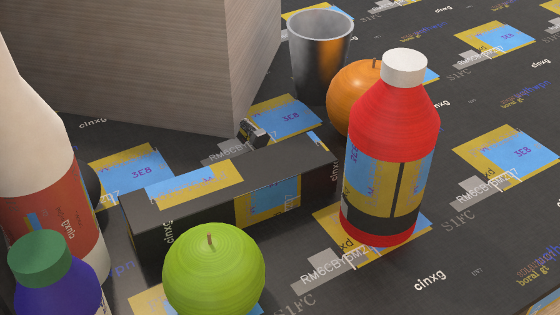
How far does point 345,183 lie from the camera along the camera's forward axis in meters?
0.427

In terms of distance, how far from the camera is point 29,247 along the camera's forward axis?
0.949ft

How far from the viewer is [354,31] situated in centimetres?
71.1

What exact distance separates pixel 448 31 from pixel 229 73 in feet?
1.174

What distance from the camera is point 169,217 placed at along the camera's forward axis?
41.3 centimetres

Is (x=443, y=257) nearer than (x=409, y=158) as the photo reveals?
No

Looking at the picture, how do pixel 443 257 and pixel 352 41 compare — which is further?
pixel 352 41

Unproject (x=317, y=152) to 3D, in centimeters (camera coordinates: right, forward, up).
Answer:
(3.3, 47.0, 0.5)

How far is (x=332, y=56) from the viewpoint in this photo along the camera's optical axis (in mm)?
540

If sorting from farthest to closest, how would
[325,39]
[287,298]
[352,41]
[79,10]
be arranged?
[352,41]
[325,39]
[79,10]
[287,298]

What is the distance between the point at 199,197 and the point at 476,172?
263mm

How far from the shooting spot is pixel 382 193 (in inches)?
15.76

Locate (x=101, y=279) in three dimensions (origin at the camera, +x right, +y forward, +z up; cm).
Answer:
(-13.8, 41.3, -9.4)

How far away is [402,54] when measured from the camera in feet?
1.195

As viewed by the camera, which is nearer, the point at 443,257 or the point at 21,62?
the point at 443,257

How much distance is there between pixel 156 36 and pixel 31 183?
20.8cm

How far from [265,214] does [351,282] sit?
0.309 feet

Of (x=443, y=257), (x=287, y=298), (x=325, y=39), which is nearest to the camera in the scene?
(x=287, y=298)

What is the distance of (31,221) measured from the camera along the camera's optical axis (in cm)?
34.2

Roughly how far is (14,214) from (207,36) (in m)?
0.223

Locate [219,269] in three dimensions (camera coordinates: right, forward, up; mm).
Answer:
(-39, 349, -73)

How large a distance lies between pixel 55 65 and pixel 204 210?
0.800ft

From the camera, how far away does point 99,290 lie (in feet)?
1.044
